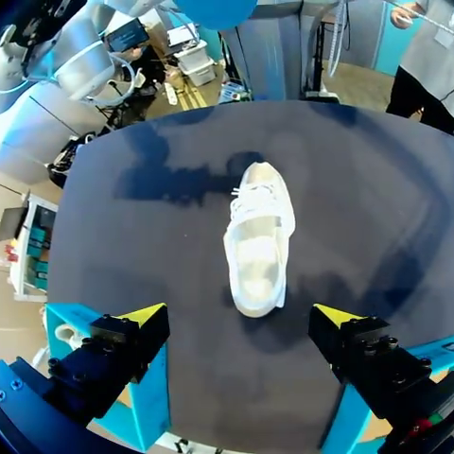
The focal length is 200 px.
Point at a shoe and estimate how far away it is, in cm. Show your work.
Position in the image: (256, 245)
Opposite edges: (224, 235), (289, 244)
Size in pixels = √((289 − 224)² + (244 − 235)²) = 66 px
Physical size ≈ 10.1 cm
Distance = focal length × physical size / size in pixels = 200 × 10.1 / 66 = 30.6 cm
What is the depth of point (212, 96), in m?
1.560
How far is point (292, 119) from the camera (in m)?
0.451
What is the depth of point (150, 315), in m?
0.082
